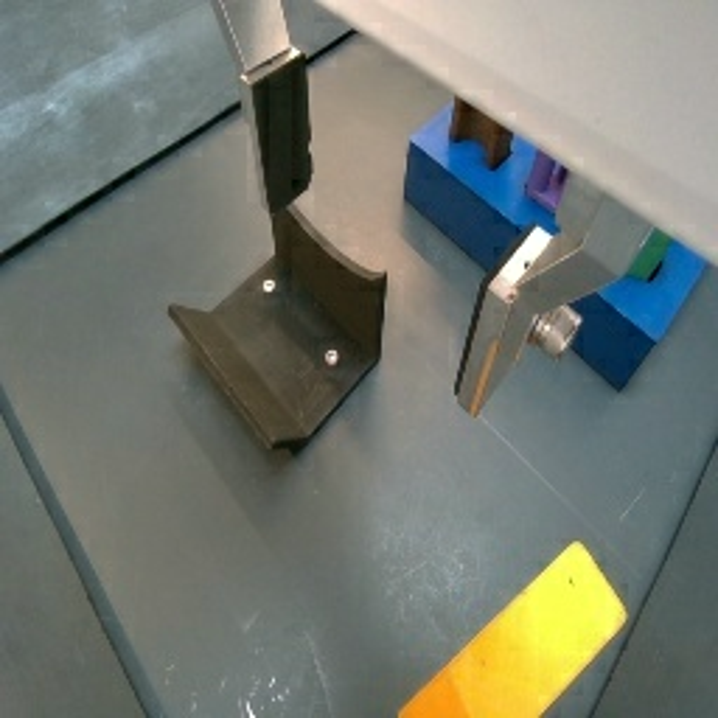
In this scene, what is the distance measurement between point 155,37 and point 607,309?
460mm

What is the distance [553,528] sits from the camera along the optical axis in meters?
0.290

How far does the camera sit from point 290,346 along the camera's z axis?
344 mm

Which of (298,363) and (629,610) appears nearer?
(629,610)

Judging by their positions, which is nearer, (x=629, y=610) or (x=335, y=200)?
(x=629, y=610)

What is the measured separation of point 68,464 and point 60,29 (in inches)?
12.29

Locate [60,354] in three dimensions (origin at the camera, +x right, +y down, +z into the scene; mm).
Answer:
(-233, -3, 348)

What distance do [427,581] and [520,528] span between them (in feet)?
0.226

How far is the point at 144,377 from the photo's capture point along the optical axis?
0.340m

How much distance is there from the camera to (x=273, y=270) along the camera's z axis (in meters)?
0.376

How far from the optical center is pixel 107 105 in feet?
1.391

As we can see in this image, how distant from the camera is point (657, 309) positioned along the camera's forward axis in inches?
12.03

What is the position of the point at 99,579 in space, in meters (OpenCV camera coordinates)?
(-0.160, 0.105, 0.276)

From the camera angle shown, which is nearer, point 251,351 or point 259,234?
point 251,351

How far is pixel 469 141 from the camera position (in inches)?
15.14

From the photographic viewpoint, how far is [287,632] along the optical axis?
0.263 metres

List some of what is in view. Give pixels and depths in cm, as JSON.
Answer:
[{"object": "blue board", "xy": [464, 197], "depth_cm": 36.8}, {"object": "dark fixture", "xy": [281, 351], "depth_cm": 34.1}]

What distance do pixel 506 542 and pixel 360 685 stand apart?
0.115 m
